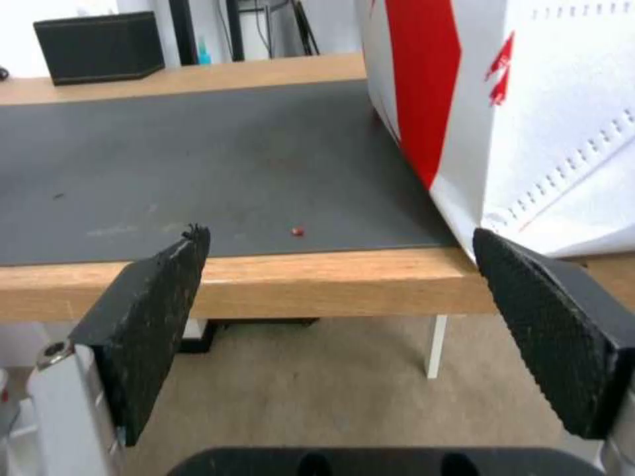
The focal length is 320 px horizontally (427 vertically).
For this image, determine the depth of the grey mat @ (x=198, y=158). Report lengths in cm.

Roughly 34.9 centimeters.

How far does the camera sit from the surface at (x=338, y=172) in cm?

Roughly 30.8 centimeters.

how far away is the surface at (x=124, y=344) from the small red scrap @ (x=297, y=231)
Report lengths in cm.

Roughly 17.2 centimeters.

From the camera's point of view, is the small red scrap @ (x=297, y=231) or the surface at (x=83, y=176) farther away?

The surface at (x=83, y=176).

